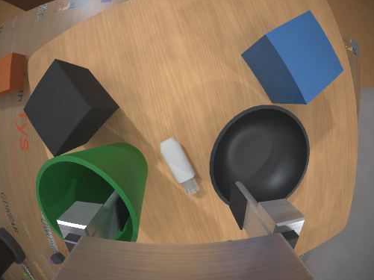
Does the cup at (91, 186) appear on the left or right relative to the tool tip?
For the cup at (91, 186), it's left.

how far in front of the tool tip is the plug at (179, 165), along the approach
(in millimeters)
Still 28 millimeters.

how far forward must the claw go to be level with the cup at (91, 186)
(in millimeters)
17 millimeters more.

